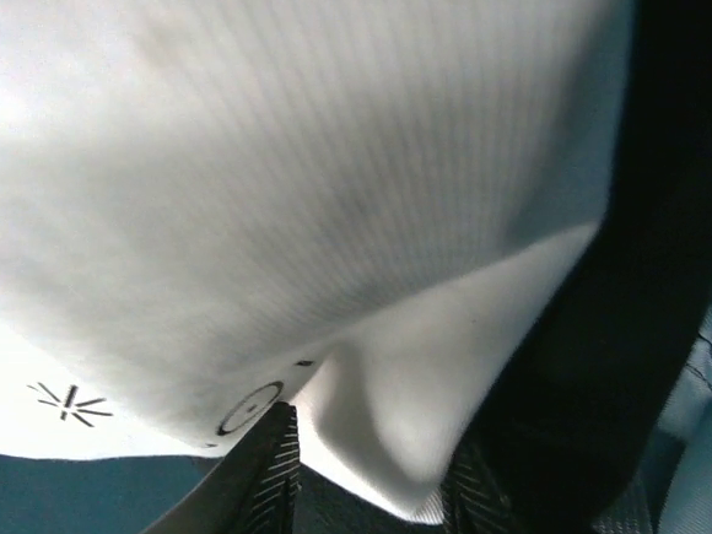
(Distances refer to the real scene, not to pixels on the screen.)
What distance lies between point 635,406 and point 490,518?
0.149 ft

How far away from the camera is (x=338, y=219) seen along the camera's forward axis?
0.07 metres

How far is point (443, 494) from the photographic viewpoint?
0.296ft

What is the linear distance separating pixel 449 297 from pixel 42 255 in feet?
0.21

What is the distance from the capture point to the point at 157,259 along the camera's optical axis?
0.07 m

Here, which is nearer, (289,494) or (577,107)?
(577,107)

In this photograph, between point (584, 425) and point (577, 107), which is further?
point (584, 425)

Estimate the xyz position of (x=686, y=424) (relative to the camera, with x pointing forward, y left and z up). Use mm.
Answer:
(101, -71, -33)

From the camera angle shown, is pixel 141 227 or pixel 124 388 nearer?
pixel 141 227

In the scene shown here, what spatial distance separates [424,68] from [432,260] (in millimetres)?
31

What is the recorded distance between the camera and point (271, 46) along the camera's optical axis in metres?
0.05

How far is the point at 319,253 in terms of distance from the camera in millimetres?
71

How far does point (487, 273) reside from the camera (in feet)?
0.27

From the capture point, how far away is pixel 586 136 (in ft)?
0.22

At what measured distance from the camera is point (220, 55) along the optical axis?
0.05m

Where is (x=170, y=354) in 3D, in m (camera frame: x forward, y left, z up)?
(0.083, 0.032, -0.015)

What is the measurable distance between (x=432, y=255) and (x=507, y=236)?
0.040ft

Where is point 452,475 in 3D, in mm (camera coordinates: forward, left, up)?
(82, -17, -36)

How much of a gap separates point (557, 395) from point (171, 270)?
0.07m

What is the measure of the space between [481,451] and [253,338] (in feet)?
0.13

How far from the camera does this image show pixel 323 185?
6.4 centimetres
